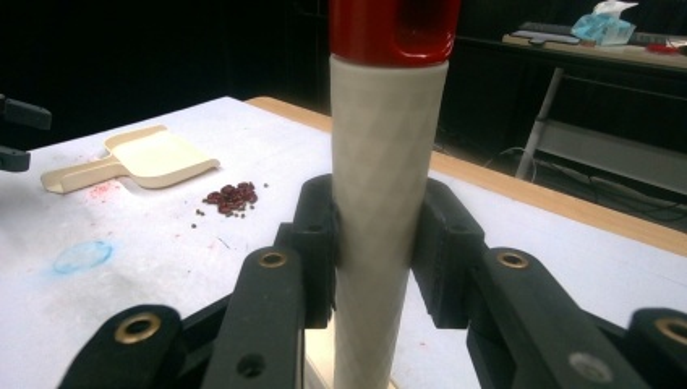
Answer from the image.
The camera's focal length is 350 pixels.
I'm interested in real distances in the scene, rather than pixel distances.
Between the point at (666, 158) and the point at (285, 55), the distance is 155.8 centimetres.
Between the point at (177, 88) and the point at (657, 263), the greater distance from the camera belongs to the point at (177, 88).
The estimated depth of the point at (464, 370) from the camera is 25.9 centimetres.
